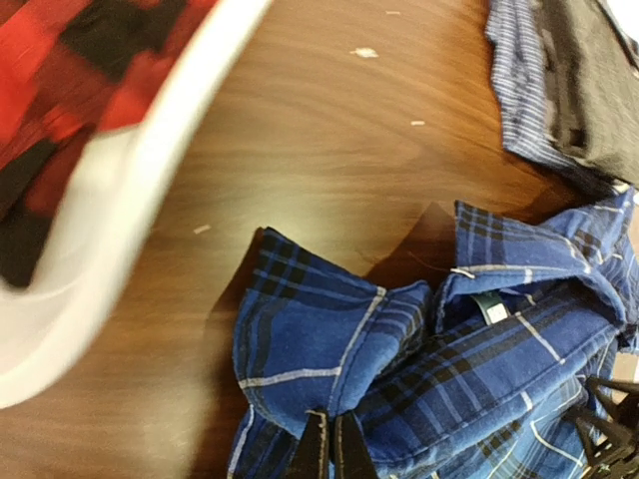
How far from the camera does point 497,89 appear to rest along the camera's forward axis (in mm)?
224

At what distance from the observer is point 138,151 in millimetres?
132

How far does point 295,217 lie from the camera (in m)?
0.17

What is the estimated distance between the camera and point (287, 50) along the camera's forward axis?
0.531 ft

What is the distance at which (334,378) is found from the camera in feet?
0.33

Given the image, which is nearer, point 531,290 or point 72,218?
point 72,218

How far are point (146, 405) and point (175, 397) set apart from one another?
16 millimetres

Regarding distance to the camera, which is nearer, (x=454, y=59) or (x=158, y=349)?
(x=158, y=349)

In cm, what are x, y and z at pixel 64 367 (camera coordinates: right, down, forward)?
(-12.8, 5.7, 12.1)

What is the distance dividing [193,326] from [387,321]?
0.299 feet

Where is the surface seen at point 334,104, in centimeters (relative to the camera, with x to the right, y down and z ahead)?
(0.4, -8.0, 17.5)

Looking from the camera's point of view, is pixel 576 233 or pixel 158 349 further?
pixel 576 233

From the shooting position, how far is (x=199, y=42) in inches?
5.17

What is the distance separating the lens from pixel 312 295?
14.2cm

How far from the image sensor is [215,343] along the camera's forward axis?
153 millimetres

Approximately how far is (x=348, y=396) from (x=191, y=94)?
148 mm

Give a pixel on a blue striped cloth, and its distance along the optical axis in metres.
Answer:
(529, 90), 0.210 metres

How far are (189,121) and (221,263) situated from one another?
0.07m
